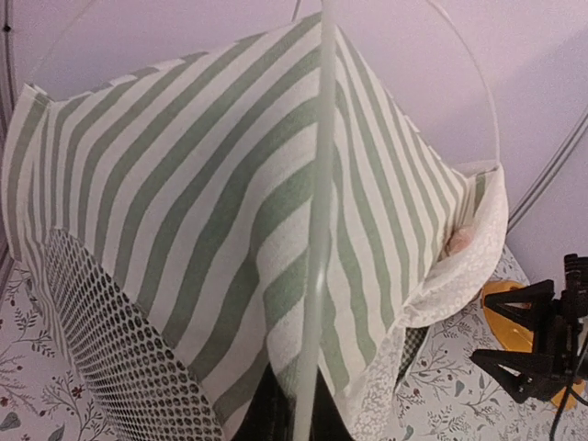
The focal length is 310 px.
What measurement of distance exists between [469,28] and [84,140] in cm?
53.8

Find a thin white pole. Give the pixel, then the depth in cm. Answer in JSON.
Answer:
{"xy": [321, 231], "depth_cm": 8.7}

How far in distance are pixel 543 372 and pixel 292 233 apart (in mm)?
263

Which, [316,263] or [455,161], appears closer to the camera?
[316,263]

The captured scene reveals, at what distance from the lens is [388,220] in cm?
12.7

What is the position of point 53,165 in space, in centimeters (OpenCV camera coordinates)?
(-14.6, -3.1, 15.3)

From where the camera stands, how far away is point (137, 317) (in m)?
0.14

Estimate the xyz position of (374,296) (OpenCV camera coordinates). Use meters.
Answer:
(0.032, 0.031, 0.117)

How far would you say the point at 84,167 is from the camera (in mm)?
141

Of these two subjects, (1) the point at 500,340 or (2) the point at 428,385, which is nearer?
(2) the point at 428,385

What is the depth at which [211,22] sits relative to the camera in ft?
1.11

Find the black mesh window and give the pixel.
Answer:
(120, 341)

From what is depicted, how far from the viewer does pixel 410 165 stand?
0.15 meters

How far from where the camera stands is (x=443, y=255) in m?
0.16

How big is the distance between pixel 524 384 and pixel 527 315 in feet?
0.30

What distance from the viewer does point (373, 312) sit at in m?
0.12

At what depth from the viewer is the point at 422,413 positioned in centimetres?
35.3

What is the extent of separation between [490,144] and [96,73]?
2.398 ft

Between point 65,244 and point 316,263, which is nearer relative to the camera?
point 316,263
